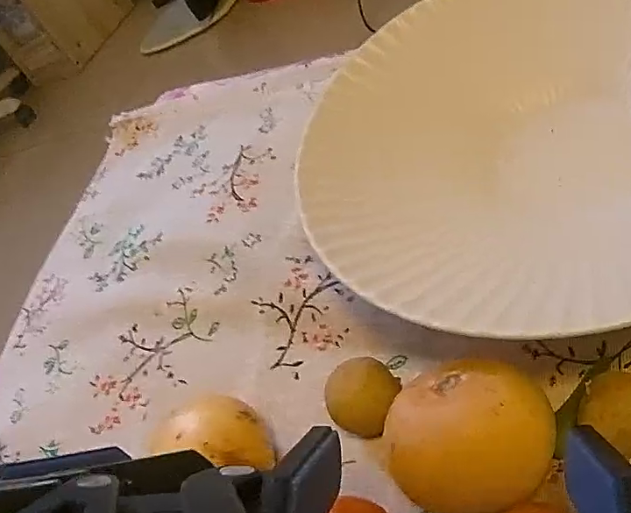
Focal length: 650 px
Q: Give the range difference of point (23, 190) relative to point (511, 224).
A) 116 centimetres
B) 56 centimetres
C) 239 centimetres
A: A
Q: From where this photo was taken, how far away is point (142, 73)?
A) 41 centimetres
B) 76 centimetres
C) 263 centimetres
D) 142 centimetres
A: D
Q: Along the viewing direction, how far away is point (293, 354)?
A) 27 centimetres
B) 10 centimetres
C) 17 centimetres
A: A
